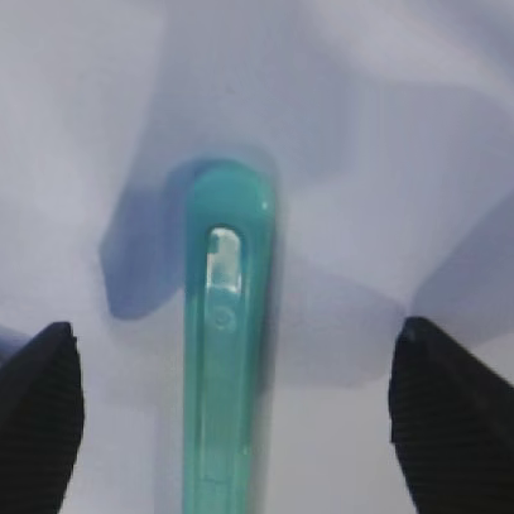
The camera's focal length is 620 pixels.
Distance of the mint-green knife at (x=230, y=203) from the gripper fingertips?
3.0 centimeters
